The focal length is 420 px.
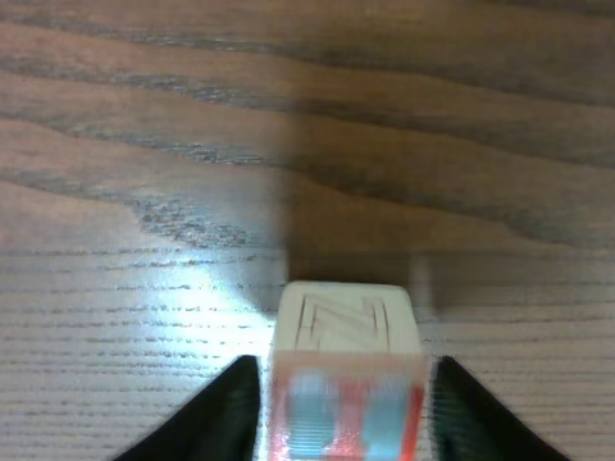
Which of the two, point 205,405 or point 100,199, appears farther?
point 100,199

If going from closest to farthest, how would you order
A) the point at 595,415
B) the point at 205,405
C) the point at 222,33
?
the point at 205,405 < the point at 222,33 < the point at 595,415

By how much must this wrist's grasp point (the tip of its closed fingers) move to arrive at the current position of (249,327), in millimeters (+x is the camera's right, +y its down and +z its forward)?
(-23, -8, 18)

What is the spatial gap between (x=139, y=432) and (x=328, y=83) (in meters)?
0.11

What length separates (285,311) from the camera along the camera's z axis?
0.09 m

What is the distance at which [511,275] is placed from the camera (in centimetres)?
10.4

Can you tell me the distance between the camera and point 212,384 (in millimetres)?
78

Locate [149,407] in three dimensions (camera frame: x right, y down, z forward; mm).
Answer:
(-45, 51, 123)

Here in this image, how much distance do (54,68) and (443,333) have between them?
0.11 metres

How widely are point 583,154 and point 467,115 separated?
30 millimetres

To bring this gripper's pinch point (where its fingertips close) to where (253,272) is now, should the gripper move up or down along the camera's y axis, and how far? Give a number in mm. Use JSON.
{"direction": "up", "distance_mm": 23}

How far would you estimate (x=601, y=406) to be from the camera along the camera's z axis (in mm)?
113

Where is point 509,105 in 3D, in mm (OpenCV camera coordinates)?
(47, -29, 92)

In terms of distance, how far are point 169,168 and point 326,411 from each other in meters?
0.07

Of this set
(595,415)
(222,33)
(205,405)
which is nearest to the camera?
(205,405)

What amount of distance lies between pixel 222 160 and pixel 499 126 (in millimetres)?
66

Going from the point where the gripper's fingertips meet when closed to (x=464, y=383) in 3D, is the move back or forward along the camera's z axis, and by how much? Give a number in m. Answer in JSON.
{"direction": "back", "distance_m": 0.019}

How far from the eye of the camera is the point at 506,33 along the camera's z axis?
0.09 meters

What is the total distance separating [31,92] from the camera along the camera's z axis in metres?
0.10

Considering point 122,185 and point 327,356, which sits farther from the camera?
point 122,185

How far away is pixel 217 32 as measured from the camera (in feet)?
0.31

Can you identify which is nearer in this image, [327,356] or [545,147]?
[327,356]

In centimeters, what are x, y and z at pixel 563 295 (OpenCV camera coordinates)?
(6.8, 1.7, 10.4)

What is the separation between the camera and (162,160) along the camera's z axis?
102mm

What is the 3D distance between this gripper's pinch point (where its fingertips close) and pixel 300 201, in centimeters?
4.2

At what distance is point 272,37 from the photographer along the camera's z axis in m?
0.09

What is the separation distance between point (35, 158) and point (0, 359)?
0.06 metres
